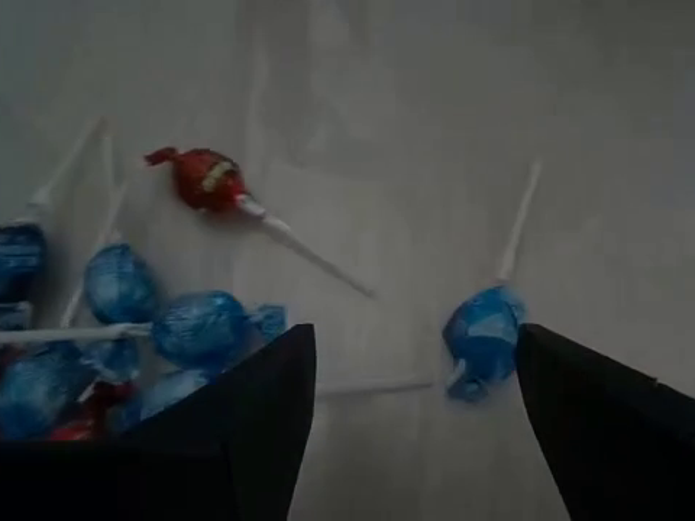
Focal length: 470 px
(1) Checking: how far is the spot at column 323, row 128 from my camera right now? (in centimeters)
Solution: 17.9 cm
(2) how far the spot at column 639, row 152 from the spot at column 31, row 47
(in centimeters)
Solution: 25.2 cm
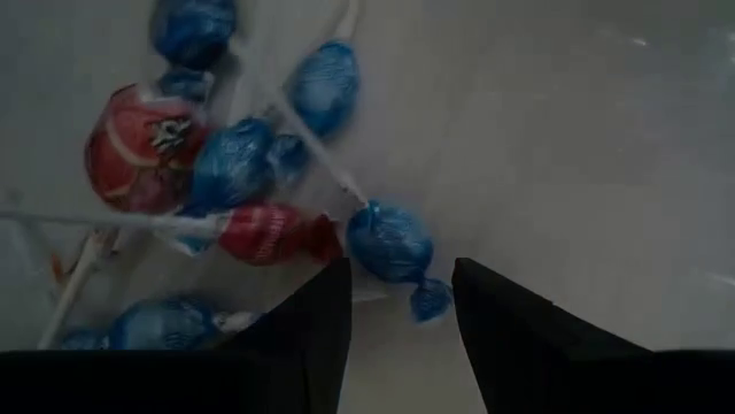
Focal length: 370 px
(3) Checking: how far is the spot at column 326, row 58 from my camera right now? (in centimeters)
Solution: 10.5 cm
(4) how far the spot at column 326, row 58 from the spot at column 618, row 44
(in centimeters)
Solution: 10.2 cm
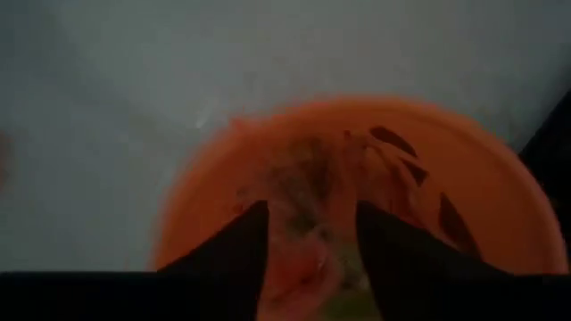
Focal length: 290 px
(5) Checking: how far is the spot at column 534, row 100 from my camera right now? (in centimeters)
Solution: 20.1 cm
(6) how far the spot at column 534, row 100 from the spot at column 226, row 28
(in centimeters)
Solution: 22.0 cm
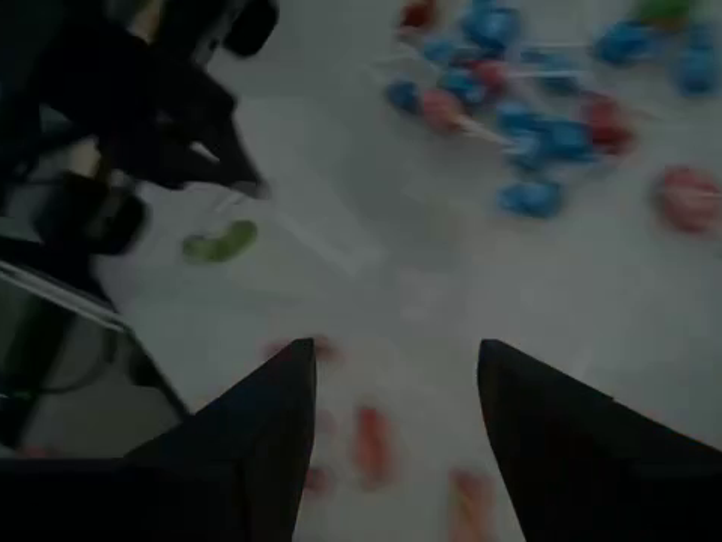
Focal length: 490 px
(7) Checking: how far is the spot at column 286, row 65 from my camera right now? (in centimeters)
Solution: 46.5 cm
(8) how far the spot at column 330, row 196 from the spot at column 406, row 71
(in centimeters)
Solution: 11.4 cm
